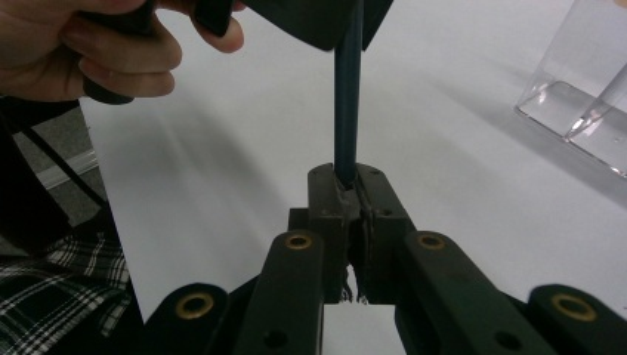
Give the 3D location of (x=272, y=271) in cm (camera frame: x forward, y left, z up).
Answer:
(6.4, 0.8, -1.8)

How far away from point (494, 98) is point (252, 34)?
242 millimetres

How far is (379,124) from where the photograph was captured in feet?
0.827

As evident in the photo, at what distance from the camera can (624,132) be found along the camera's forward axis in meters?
0.196

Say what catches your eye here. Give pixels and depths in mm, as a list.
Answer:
- box [584, 89]: 202 mm

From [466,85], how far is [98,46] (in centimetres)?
26.2

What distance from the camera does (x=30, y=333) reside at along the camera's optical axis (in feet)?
0.650

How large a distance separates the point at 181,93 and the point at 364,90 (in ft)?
0.540

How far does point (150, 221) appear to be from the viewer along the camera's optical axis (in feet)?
0.712

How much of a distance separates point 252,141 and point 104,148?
0.399 ft

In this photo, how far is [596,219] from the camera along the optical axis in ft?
0.635

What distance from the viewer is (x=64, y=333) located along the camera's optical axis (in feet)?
0.675

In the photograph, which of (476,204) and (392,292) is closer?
(392,292)

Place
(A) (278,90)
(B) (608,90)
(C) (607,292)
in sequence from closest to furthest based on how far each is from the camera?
(C) (607,292) < (B) (608,90) < (A) (278,90)

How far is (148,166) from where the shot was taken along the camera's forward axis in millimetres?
245

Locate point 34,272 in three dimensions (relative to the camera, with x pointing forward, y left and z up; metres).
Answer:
(0.234, 0.204, -0.070)

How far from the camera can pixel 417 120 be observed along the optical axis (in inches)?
9.91

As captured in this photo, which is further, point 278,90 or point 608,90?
point 278,90
